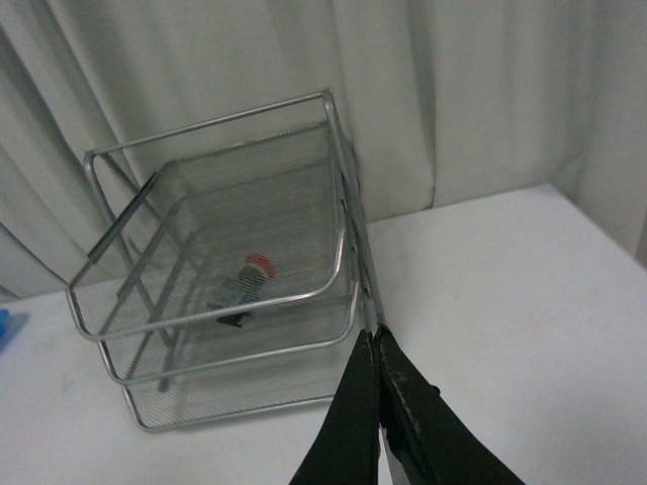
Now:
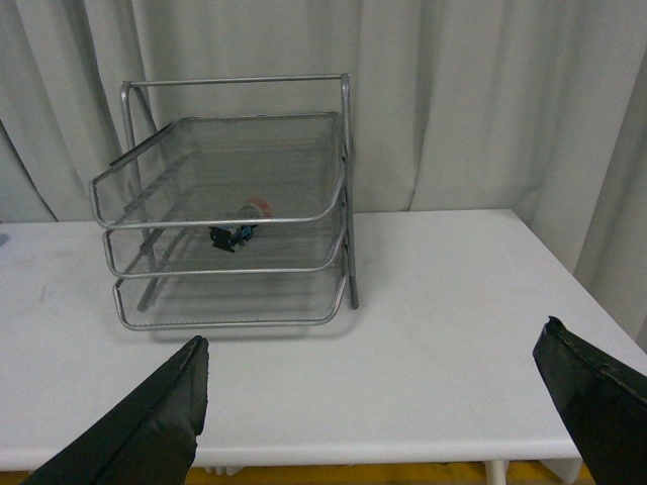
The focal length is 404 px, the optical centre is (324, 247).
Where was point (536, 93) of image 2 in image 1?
[562, 49]
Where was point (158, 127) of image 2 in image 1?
[140, 183]
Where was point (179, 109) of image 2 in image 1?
[159, 152]
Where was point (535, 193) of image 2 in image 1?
[576, 163]
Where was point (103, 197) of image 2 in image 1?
[85, 301]
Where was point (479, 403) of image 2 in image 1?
[554, 471]
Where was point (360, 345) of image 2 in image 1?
hidden
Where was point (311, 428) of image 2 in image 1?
out of view
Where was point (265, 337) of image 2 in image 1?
[295, 408]
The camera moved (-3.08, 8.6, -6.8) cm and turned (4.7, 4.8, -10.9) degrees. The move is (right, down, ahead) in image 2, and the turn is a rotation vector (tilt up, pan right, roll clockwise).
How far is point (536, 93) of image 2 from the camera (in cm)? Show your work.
Same point in image 1: (562, 49)
Lens distortion: small
Corrected for the turn = (562, 49) rotated by (-4.7, -4.8, 10.9) degrees = (539, 138)
Disparity in y = 138 - 93 = 45 px
Pixels from centre = 138 - 247 = -109 px
Depth = (focal length * move down - pixels from centre * move ahead) / disparity = (404 * 8.6 - (-109) * (-6.8)) / 45 = (3474.4 - 741.2) / 45 = 2733.2 / 45 = 60.7 cm
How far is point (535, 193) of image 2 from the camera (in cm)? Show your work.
Same point in image 1: (576, 163)
Lens distortion: small
Corrected for the turn = (576, 163) rotated by (-4.7, -4.8, 10.9) degrees = (537, 243)
Disparity in y = 243 - 193 = 50 px
Pixels from centre = 243 - 247 = -4 px
Depth = (focal length * move down - pixels from centre * move ahead) / disparity = (404 * 8.6 - (-4) * (-6.8)) / 50 = (3474.4 - 27.2) / 50 = 3447.2 / 50 = 68.9 cm
